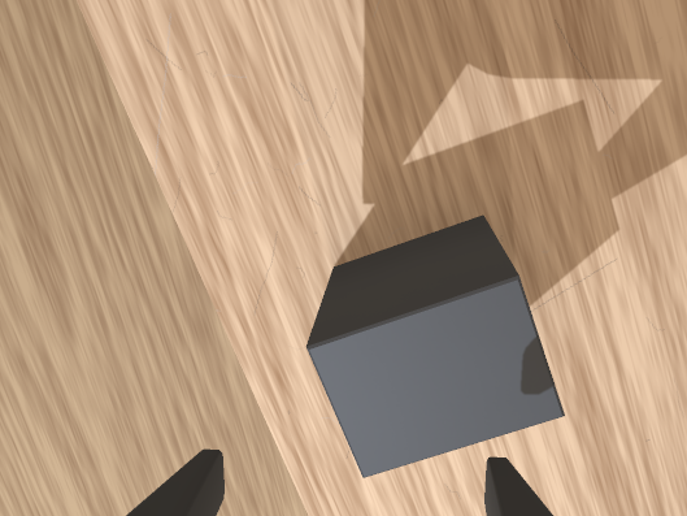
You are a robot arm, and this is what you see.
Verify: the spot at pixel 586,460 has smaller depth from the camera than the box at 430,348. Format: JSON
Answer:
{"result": false}
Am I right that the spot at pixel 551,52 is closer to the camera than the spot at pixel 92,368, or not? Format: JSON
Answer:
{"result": true}
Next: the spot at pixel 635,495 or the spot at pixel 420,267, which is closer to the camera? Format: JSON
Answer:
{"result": "spot at pixel 420,267"}
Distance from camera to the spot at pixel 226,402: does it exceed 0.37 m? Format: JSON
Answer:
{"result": false}
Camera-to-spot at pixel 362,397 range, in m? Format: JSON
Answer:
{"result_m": 0.175}
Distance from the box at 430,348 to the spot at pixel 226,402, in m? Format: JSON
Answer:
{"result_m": 0.126}
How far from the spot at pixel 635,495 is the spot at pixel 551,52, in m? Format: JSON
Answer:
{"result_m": 0.192}
